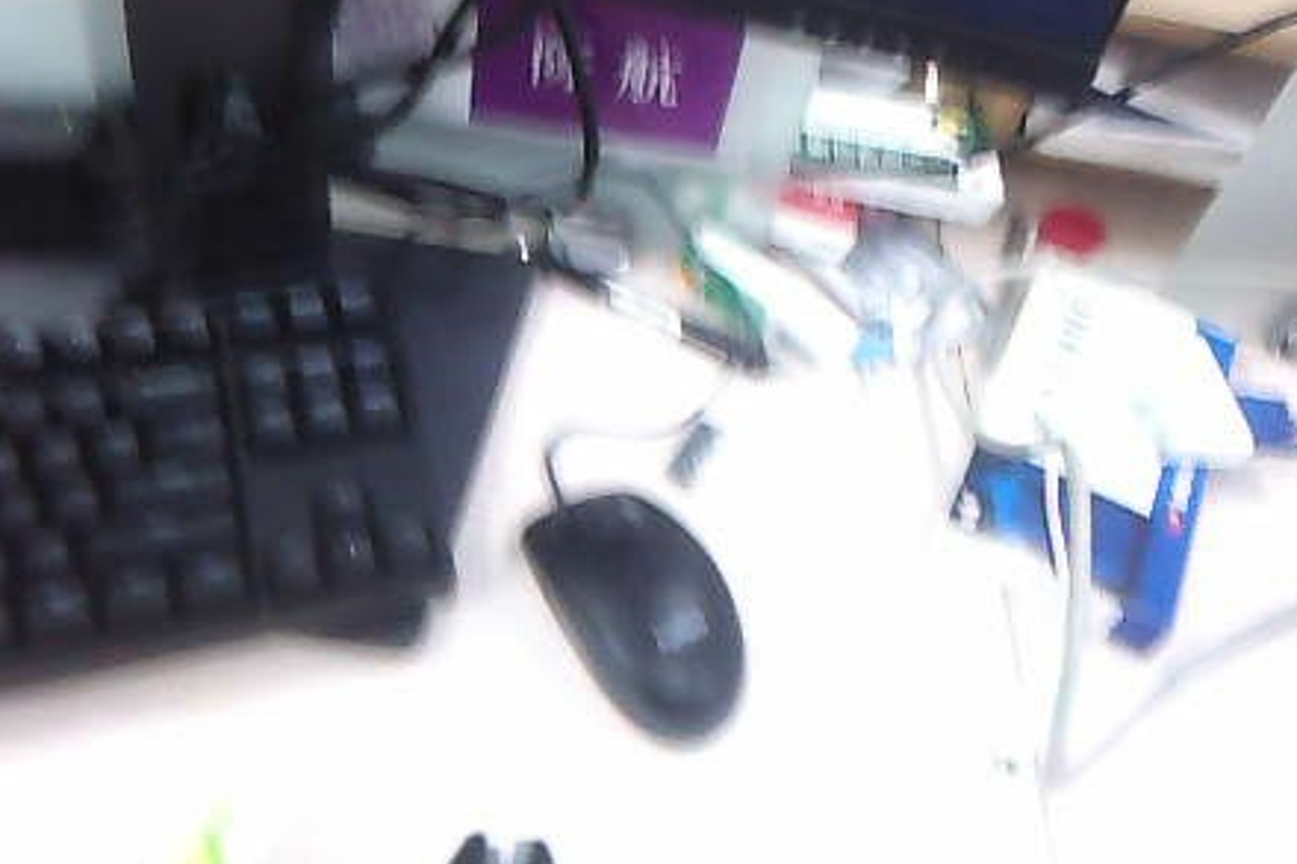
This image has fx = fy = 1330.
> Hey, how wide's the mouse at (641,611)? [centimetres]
Maybe 5.9 cm.
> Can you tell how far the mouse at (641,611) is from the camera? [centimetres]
Roughly 48.2 cm from the viewpoint.
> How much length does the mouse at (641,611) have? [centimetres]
around 10.1 cm
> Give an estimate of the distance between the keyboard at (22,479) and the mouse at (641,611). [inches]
Close to 8.7 in.
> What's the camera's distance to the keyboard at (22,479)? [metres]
The depth is 0.466 m.
